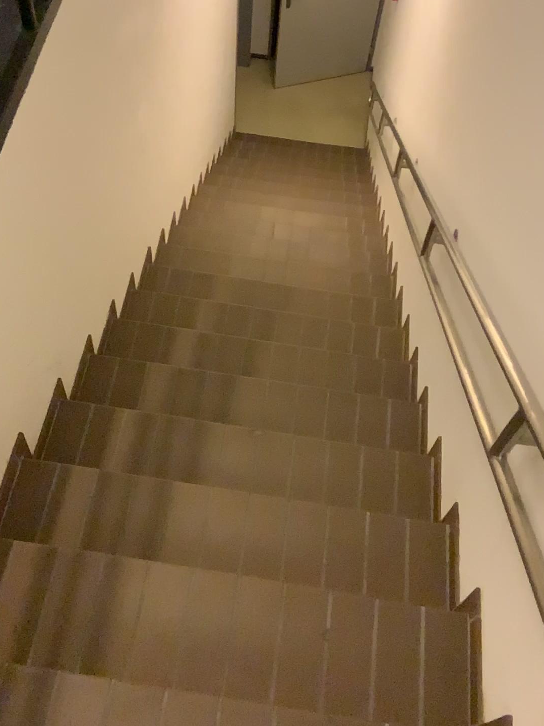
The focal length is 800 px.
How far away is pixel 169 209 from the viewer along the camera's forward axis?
410 centimetres

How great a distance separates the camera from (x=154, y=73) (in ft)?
10.5

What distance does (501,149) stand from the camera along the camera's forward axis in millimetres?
2119

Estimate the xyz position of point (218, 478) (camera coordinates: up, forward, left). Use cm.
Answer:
(-33, 233, 16)

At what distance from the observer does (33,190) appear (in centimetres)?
196

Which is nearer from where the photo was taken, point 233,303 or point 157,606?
point 157,606

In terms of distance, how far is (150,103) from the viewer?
3229 millimetres

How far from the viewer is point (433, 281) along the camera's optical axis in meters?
2.85

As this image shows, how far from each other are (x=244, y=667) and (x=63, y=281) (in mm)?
1218

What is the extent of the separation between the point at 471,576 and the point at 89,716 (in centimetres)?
89

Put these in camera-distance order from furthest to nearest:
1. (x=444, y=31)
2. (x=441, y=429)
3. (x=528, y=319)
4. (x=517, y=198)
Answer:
(x=444, y=31), (x=441, y=429), (x=517, y=198), (x=528, y=319)

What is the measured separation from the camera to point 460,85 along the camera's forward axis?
2.83 m

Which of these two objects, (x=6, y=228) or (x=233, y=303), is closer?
(x=6, y=228)

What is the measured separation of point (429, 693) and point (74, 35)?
6.05 ft

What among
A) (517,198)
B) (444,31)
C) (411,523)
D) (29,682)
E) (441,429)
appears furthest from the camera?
(444,31)

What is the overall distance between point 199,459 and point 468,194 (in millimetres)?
1161

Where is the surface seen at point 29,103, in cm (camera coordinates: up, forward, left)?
(60, 182, 57)

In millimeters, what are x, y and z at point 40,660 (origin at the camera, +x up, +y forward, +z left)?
(-625, 1724, 490)

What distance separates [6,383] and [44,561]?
0.43 metres

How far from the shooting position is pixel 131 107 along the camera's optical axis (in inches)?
114

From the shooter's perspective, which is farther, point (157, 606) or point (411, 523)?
point (411, 523)

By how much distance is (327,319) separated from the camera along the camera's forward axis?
347cm

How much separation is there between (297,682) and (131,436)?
95 cm
